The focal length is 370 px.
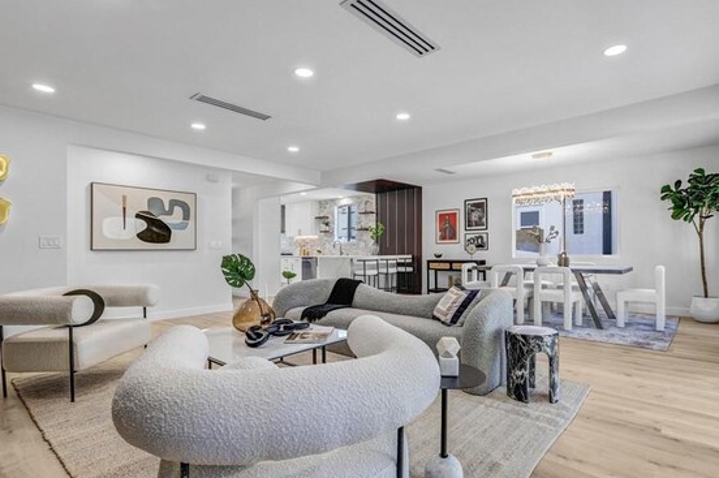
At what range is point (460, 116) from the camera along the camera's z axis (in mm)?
4033

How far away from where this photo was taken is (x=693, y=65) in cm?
282

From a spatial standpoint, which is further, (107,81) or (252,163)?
(252,163)

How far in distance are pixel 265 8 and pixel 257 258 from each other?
6.32 m

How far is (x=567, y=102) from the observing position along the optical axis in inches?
140

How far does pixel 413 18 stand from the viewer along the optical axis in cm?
233

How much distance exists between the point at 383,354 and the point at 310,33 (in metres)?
2.34

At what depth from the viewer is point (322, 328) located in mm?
2707

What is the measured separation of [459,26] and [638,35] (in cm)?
124

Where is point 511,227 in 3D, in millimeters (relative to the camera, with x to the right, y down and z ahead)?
(2810, -211, 6722)

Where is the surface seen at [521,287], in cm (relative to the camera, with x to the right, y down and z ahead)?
(208, 62, 464)

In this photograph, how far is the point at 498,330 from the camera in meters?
2.59

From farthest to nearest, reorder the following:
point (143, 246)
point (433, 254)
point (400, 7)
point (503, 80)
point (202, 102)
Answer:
point (433, 254)
point (143, 246)
point (202, 102)
point (503, 80)
point (400, 7)

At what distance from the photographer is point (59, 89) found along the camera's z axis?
11.4ft

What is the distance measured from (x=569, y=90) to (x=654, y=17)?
41.5 inches

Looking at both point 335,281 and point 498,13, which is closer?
point 498,13

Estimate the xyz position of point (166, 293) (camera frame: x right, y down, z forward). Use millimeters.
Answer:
(-2828, 813, 5642)

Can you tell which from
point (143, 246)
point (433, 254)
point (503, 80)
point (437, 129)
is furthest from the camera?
point (433, 254)

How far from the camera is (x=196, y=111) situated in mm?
3976

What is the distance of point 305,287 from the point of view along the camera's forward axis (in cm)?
399

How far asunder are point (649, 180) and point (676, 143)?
2.46 ft

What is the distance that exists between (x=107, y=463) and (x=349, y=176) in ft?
17.4

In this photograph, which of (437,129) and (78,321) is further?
(437,129)
